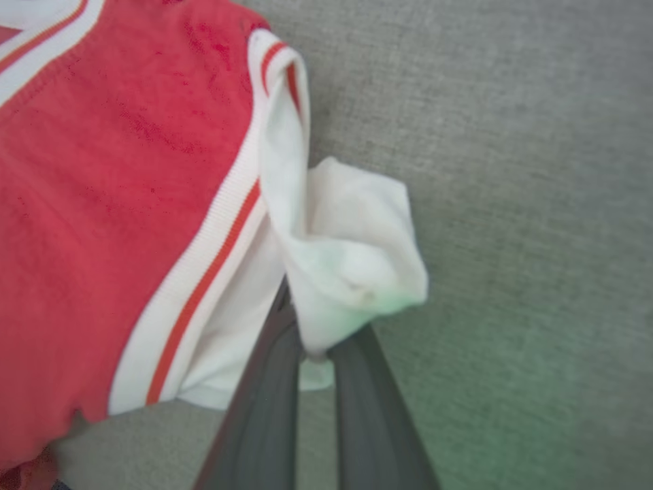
From the lens, the spot at pixel <588, 301> is about 8 centimetres away.
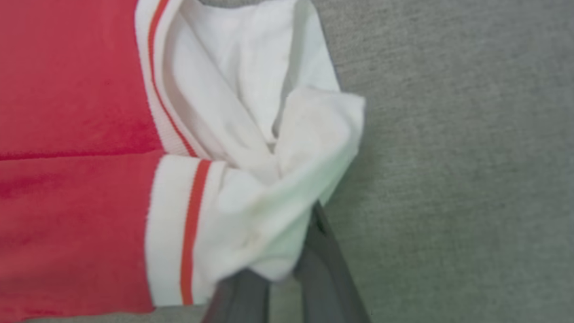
From the lens, the spot at pixel <312, 14> is about 12 centimetres away.
